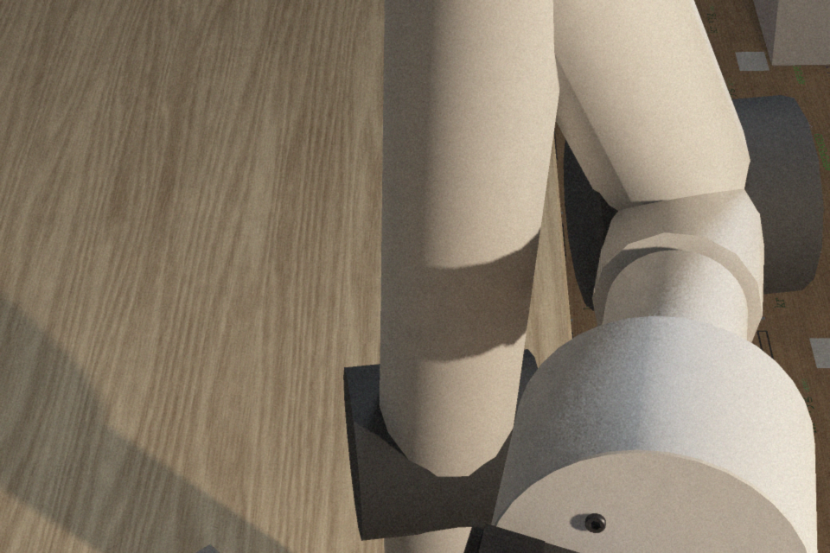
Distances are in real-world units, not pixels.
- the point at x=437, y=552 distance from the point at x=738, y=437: 288 mm.
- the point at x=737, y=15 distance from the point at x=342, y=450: 1995 mm.
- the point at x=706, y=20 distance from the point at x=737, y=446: 2431 mm.
